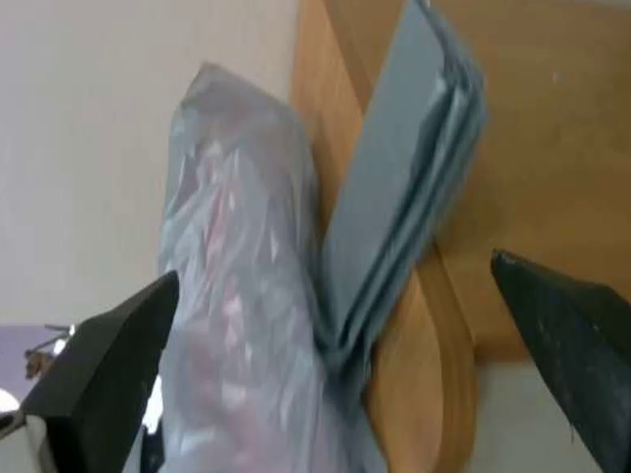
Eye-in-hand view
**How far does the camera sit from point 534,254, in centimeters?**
16.9 cm

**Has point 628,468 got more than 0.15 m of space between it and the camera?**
no

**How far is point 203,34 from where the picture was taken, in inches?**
15.2 in

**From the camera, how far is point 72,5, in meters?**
0.350 m

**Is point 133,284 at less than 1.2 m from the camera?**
yes

